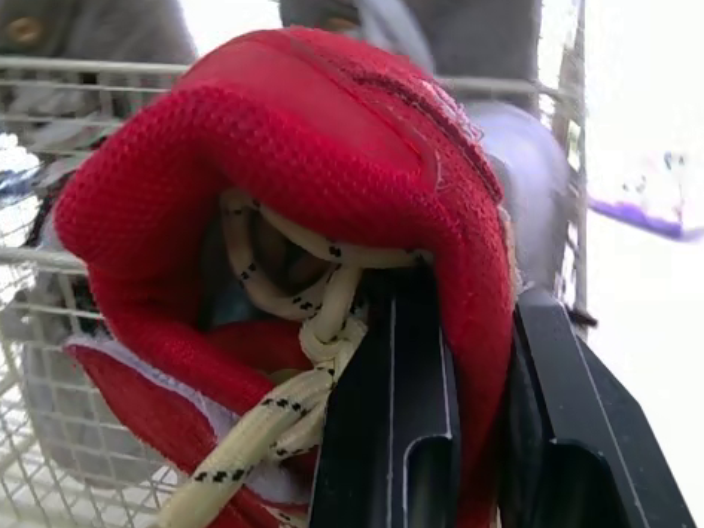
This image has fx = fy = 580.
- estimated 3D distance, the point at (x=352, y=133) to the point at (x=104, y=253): 4.0 cm
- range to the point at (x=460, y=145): 7.2 cm
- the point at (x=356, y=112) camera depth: 7.1 cm
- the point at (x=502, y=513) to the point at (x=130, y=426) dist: 7.4 cm
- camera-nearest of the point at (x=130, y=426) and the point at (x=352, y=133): the point at (x=352, y=133)
